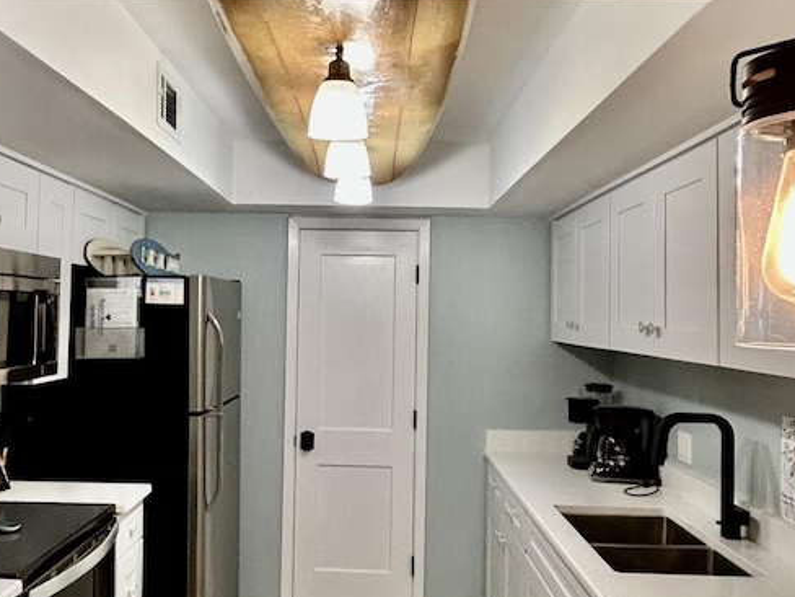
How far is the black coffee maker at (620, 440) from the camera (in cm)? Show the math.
Endpoints: (624, 405), (624, 483)
Real span: about 34.2 cm
Span in the image = 483 - 405 = 78 px
Focal length: about 750 px
Depth = focal length * real span / span in the image = 750 * 34.2 / 78 = 328.8 cm
